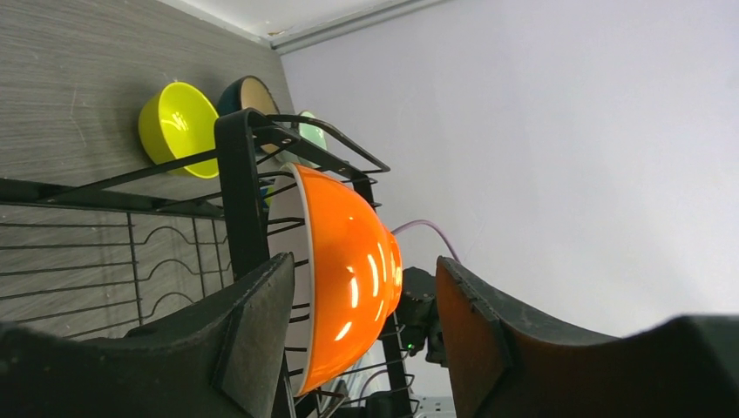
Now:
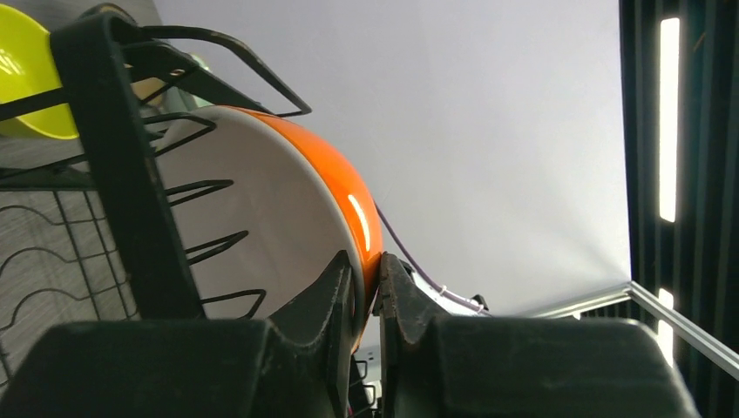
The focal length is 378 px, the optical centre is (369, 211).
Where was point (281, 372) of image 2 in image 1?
on the gripper
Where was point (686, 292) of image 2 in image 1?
out of view
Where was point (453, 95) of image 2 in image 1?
[548, 152]
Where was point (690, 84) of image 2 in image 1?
out of view
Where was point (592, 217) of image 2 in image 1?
[717, 295]
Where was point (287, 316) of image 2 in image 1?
on the gripper
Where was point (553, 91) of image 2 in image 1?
[665, 152]
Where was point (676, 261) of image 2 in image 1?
out of view
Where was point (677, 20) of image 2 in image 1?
out of view
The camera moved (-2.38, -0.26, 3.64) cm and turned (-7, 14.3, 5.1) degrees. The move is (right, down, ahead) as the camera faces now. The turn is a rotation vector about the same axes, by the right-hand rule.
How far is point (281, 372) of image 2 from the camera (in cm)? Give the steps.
Match in image 1: it moves with the camera, so can't triangulate
Depth by eye ≈ 3.8 cm
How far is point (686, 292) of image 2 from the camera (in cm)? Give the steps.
Match in image 1: out of view, so can't triangulate
Depth by eye ≈ 219.8 cm
